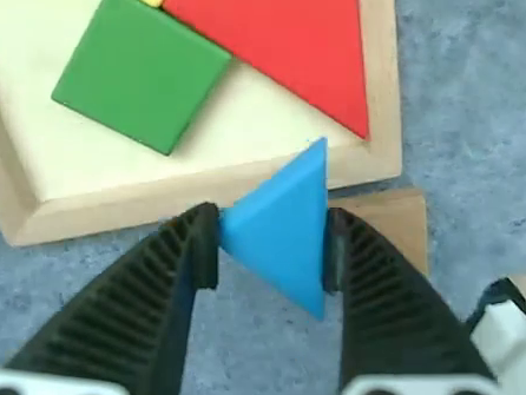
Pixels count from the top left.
true width of the green square: 3.4 cm.
spatial distance the square wooden tray at (380, 15) to the small light blue triangle at (282, 216): 5.7 cm.
